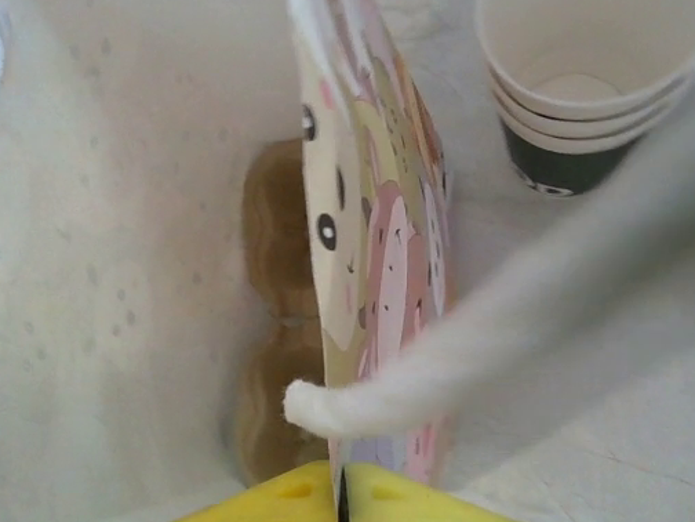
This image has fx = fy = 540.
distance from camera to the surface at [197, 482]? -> Roughly 33.9 cm from the viewpoint.
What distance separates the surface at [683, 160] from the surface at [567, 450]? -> About 18.2 cm apart.
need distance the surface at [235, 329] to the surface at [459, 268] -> Approximately 15.5 cm.
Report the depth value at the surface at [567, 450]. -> Looks like 30.3 cm.
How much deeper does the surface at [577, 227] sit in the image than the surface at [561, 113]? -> The surface at [577, 227] is 11.5 cm farther back.
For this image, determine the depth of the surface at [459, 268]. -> It's about 34.5 cm away.
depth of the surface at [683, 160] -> About 32.3 cm.
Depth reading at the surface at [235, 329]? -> I'd estimate 36.6 cm.
